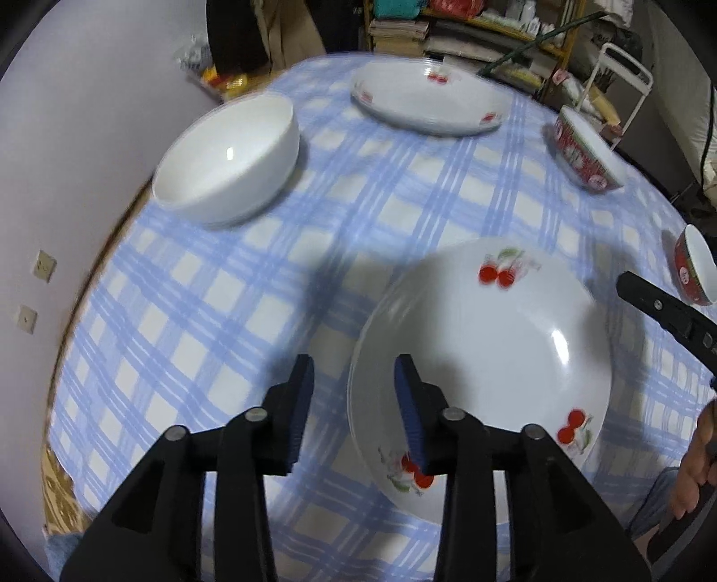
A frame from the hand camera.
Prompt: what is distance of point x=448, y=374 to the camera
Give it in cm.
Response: around 16.5 centimetres

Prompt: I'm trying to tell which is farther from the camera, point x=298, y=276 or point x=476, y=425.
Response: point x=298, y=276

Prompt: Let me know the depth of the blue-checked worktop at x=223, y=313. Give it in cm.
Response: around 19.0 centimetres

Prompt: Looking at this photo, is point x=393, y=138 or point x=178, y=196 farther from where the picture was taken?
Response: point x=393, y=138

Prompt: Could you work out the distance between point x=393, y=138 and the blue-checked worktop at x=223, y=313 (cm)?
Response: around 21.9 centimetres

